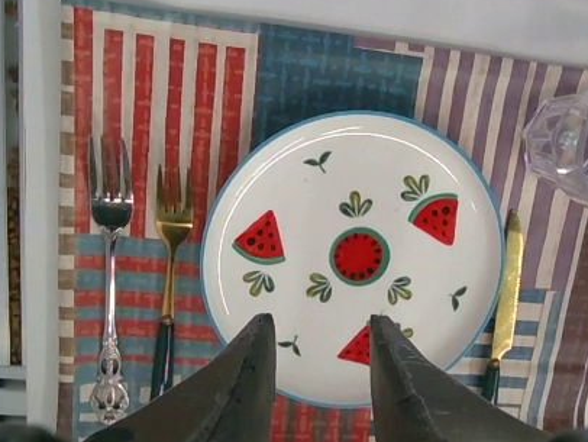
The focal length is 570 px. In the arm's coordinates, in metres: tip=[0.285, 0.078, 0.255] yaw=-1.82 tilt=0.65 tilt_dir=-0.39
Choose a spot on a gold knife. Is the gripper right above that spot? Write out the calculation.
Gold knife: at (506, 315)
Where the gripper would land: (288, 205)
Gap right in the picture ≈ 0.159 m
Gap up in the picture ≈ -0.088 m
Picture right, in the arm's axes = (cos(yaw), sin(yaw)) = (cos(-1.82), sin(-1.82)) = (-0.247, -0.969)
Picture up, in the arm's axes = (-sin(yaw), cos(yaw)) = (0.969, -0.247)
Move = gap right * picture right + gap up * picture up = 0.159 * (-0.247, -0.969) + (-0.088) * (0.969, -0.247) = (-0.125, -0.132) m
Target = tip + move = (0.285, 0.078) + (-0.125, -0.132) = (0.160, -0.054) m
Distance to move = sqrt((-0.125)^2 + (-0.132)^2) = 0.182 m
Lined up (within 0.02 m)? 0.182 >= 0.02, so no
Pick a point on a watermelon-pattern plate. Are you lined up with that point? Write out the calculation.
Watermelon-pattern plate: at (358, 216)
Where the gripper would land: (288, 205)
Gap right in the picture ≈ 0.047 m
Gap up in the picture ≈ -0.009 m
Picture right, in the arm's axes = (cos(yaw), sin(yaw)) = (cos(-1.82), sin(-1.82)) = (-0.247, -0.969)
Picture up, in the arm's axes = (-sin(yaw), cos(yaw)) = (0.969, -0.247)
Move = gap right * picture right + gap up * picture up = 0.047 * (-0.247, -0.969) + (-0.009) * (0.969, -0.247) = (-0.020, -0.043) m
Target = tip + move = (0.285, 0.078) + (-0.020, -0.043) = (0.265, 0.035) m
Distance to move = sqrt((-0.020)^2 + (-0.043)^2) = 0.047 m
Lined up (within 0.02 m)? 0.047 >= 0.02, so no
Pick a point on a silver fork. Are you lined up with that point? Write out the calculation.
Silver fork: at (110, 184)
Where the gripper would land: (288, 205)
Gap right in the picture ≈ -0.113 m
Gap up in the picture ≈ 0.017 m
Picture right, in the arm's axes = (cos(yaw), sin(yaw)) = (cos(-1.82), sin(-1.82)) = (-0.247, -0.969)
Picture up, in the arm's axes = (-sin(yaw), cos(yaw)) = (0.969, -0.247)
Move = gap right * picture right + gap up * picture up = -0.113 * (-0.247, -0.969) + 0.017 * (0.969, -0.247) = (0.044, 0.105) m
Target = tip + move = (0.285, 0.078) + (0.044, 0.105) = (0.329, 0.183) m
Distance to move = sqrt(0.044^2 + 0.105^2) = 0.114 m
Lined up (within 0.02 m)? 0.114 >= 0.02, so no
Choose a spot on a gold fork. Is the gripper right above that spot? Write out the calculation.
Gold fork: at (174, 212)
Where the gripper would land: (288, 205)
Gap right in the picture ≈ -0.075 m
Gap up in the picture ≈ -0.002 m
Picture right, in the arm's axes = (cos(yaw), sin(yaw)) = (cos(-1.82), sin(-1.82)) = (-0.247, -0.969)
Picture up, in the arm's axes = (-sin(yaw), cos(yaw)) = (0.969, -0.247)
Move = gap right * picture right + gap up * picture up = -0.075 * (-0.247, -0.969) + (-0.002) * (0.969, -0.247) = (0.017, 0.073) m
Target = tip + move = (0.285, 0.078) + (0.017, 0.073) = (0.302, 0.151) m
Distance to move = sqrt(0.017^2 + 0.073^2) = 0.075 m
Lined up (within 0.02 m)? 0.075 >= 0.02, so no
